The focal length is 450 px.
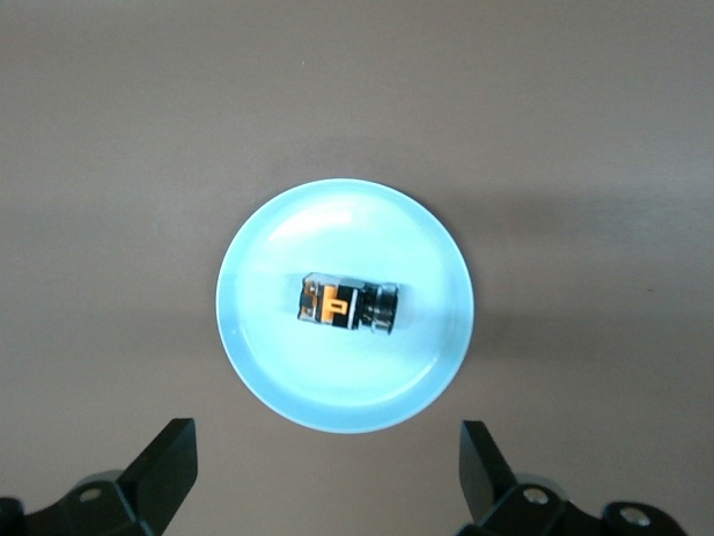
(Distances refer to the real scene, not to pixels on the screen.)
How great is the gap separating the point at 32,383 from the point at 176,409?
12.6 centimetres

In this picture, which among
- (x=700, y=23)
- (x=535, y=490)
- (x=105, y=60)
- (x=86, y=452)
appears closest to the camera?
(x=535, y=490)

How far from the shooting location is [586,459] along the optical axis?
0.335 m

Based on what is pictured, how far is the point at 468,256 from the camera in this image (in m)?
0.326

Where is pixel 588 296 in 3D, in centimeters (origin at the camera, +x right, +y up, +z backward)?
(16.6, -2.1, -32.0)

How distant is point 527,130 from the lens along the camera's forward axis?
0.311 metres

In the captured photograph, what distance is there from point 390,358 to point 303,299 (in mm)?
81

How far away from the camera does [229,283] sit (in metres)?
0.330

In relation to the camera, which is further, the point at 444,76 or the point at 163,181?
the point at 163,181

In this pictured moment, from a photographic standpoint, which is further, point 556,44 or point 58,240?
point 58,240

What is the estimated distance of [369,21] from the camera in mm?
312

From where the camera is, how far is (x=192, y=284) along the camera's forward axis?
0.347 metres

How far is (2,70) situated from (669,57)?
0.477m

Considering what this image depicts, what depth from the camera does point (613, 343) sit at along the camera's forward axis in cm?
32.3

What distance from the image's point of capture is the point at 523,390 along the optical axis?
333 mm

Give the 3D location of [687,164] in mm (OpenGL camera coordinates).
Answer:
(225, 70, -304)

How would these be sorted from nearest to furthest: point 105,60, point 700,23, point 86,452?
point 700,23 → point 105,60 → point 86,452

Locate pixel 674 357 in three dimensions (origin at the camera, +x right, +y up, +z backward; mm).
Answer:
(229, -64, -320)

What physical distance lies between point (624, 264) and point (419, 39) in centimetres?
21.3

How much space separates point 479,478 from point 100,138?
1.153ft

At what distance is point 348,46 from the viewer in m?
0.315

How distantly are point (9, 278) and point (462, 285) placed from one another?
0.358 m

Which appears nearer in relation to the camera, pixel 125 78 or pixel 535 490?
pixel 535 490
